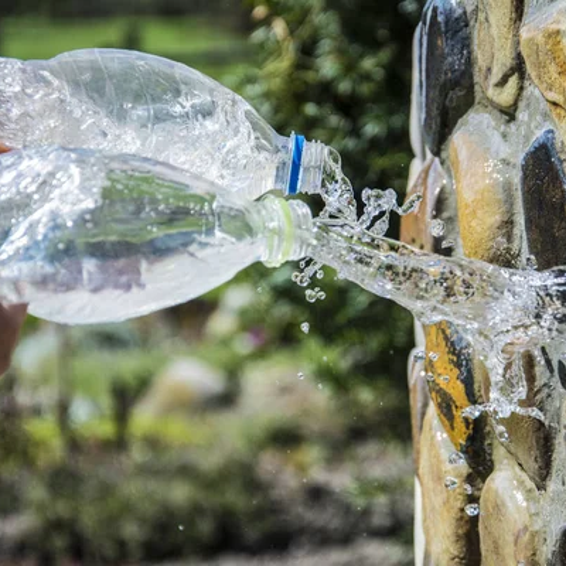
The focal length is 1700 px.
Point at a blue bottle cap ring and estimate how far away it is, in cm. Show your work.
Position in the image: (296, 163)
Edges: (292, 194), (299, 136)
Apparent size = √((299 − 292)² + (194 − 136)²) = 58 px
Physical size ≈ 3.2 cm
Distance = focal length × physical size / apparent size = 1700 × 3.2 / 58 = 93.8 cm
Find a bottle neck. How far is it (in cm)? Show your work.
Position in the image: (285, 229)
Edges: (282, 198), (286, 261)
Apparent size = √((286 − 282)² + (261 − 198)²) = 63 px
Physical size ≈ 2.9 cm
Distance = focal length × physical size / apparent size = 1700 × 2.9 / 63 = 78.3 cm
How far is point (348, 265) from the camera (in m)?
0.81
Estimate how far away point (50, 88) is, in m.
1.00
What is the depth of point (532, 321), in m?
0.79
